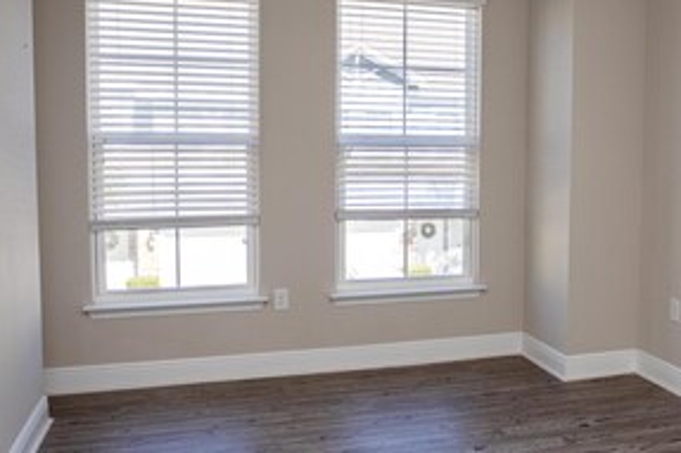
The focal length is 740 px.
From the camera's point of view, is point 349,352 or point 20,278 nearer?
point 20,278

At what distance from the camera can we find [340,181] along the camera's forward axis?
4.37 metres

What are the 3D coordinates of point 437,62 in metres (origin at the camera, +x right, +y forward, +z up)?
(0.60, 4.40, 0.99)

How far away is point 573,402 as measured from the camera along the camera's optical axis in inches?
148

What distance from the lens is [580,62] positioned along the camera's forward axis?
3.93 metres

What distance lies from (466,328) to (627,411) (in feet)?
3.99

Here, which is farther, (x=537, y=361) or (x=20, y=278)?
(x=537, y=361)

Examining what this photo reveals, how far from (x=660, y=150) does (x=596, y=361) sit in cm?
126

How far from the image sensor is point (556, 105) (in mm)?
4126

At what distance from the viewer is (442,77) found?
4425mm

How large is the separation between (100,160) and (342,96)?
4.38 ft

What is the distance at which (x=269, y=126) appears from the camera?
13.9 ft

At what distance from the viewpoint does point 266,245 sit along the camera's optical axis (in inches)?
170

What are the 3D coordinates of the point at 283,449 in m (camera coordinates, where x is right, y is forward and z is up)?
(-0.23, 3.35, -0.97)

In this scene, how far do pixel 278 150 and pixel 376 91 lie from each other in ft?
2.18

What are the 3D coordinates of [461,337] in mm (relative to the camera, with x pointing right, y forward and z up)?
(766, 4575, -689)

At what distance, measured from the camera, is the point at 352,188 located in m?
4.40

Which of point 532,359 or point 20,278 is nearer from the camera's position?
point 20,278

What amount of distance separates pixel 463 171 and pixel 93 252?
6.97ft

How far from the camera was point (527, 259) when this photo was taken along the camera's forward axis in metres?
4.55

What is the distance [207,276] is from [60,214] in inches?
31.8
